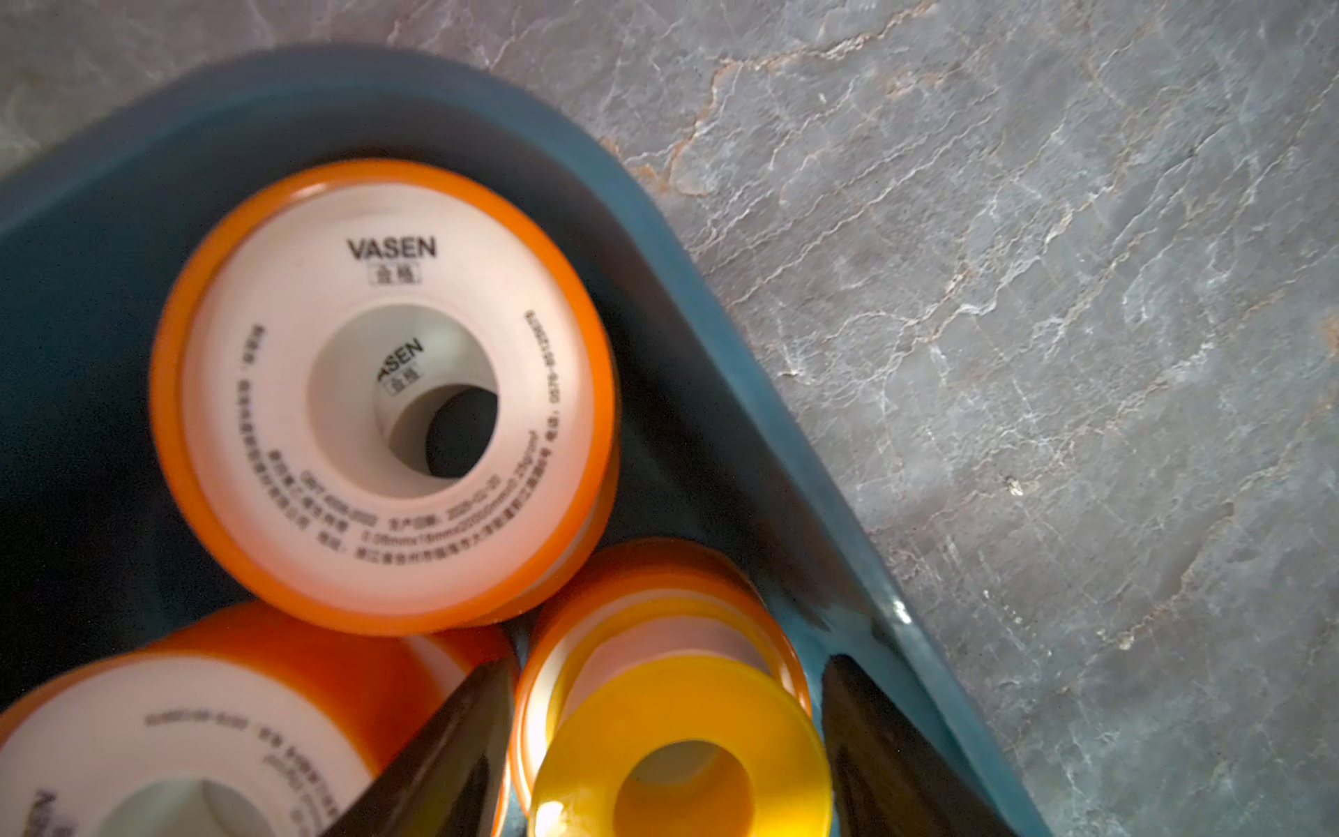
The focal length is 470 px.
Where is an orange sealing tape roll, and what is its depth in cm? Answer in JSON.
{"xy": [379, 309], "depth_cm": 7.9}
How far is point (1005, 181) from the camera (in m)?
0.145
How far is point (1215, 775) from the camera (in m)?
0.160
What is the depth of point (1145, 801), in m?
0.158
